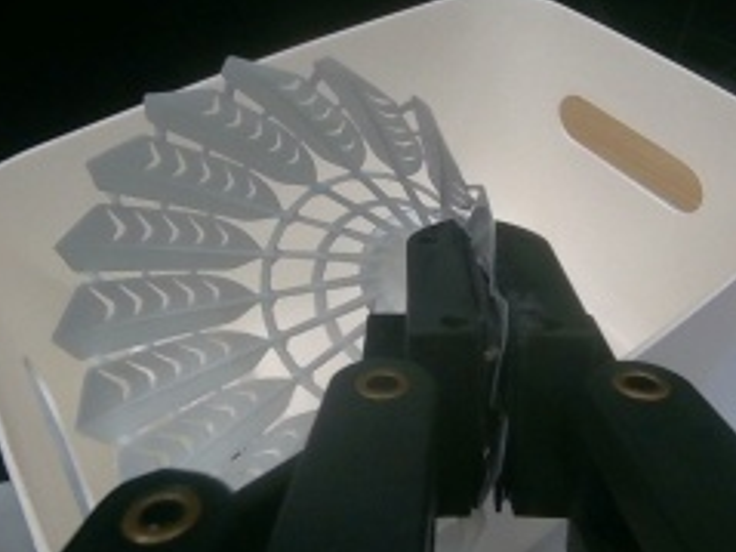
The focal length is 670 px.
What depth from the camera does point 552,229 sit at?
1.160 ft

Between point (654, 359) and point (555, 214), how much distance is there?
171 mm

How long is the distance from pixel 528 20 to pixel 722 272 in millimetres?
142

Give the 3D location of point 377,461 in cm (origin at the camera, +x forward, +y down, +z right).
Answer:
(6.3, 1.7, 0.1)

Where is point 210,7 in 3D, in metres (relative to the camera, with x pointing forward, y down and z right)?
(1.135, -0.458, -0.267)

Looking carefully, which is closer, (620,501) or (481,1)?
(620,501)

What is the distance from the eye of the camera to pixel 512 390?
0.08 meters

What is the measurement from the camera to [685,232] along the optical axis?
284mm

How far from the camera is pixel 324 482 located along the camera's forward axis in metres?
0.06

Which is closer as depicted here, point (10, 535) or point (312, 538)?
point (312, 538)

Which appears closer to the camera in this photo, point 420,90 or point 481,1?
point 481,1

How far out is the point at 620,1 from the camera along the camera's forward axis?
135.8cm

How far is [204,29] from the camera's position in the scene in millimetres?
1159

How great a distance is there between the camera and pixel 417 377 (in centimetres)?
7.5

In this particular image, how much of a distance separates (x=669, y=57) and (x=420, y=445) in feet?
5.04

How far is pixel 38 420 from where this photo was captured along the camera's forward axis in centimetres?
19.8

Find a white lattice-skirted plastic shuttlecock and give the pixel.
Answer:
(247, 257)

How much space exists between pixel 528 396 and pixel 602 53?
24.5 centimetres
